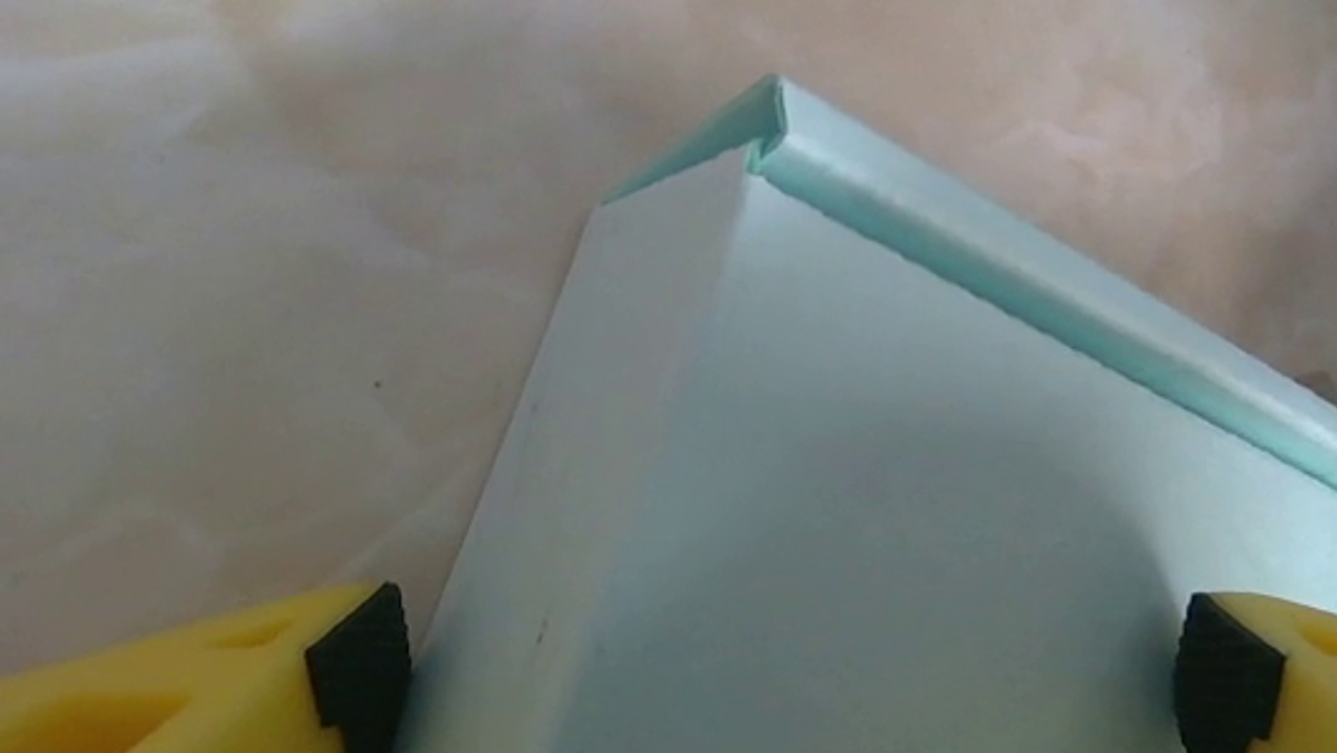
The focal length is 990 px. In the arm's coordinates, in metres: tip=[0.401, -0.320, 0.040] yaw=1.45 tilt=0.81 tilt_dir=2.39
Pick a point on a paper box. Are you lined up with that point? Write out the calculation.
Paper box: pixel (904, 503)
Going straight down, the gripper lands at: (794, 642)
Gap right in the image ≈ -0.001 m
Gap up in the image ≈ 0.014 m
Image right, in the arm's axes = (cos(yaw), sin(yaw)) = (cos(1.45), sin(1.45)) = (0.121, 0.993)
Image up, in the arm's axes = (-sin(yaw), cos(yaw)) = (-0.993, 0.121)
Move = gap right · image right + gap up · image up = -0.001 · (0.121, 0.993) + 0.014 · (-0.993, 0.121) = (-0.014, 0.001) m
Target = tip + move = (0.401, -0.320) + (-0.014, 0.001) = (0.387, -0.319) m
Distance to move = √((-0.014)² + 0.001²) = 0.014 m
Lined up (within 0.02 m)? 0.014 < 0.02, so yes
